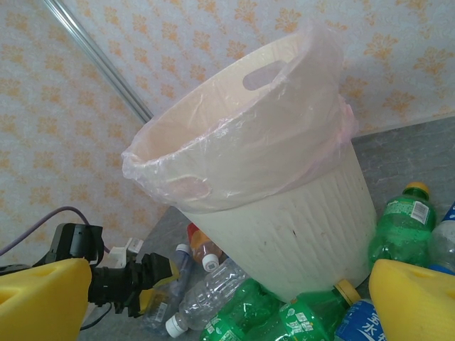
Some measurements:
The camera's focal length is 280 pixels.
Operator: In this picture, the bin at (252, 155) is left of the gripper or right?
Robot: Right.
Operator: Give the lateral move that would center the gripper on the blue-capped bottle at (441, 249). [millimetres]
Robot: Maybe 237 mm right.
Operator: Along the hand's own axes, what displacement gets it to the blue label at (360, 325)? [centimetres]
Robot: It's 13.1 cm right, 19.1 cm down and 11.1 cm forward in the gripper's frame.
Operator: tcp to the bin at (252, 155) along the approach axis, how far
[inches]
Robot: 5.8 in in the pointing direction.
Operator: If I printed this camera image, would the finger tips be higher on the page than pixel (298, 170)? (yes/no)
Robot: No.
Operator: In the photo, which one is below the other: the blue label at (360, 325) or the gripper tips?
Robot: In the photo, the blue label at (360, 325) is below the gripper tips.
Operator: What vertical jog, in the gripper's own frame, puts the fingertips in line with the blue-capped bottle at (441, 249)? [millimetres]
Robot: Move the gripper 145 mm down.
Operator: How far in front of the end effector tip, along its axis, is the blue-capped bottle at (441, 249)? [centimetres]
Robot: Something like 17.0 cm.
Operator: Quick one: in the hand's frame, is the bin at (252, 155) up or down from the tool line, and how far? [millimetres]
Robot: The up/down move of the end effector in its own frame that lines it up with the bin at (252, 155) is 22 mm down.
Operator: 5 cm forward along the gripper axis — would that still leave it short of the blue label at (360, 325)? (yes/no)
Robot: Yes
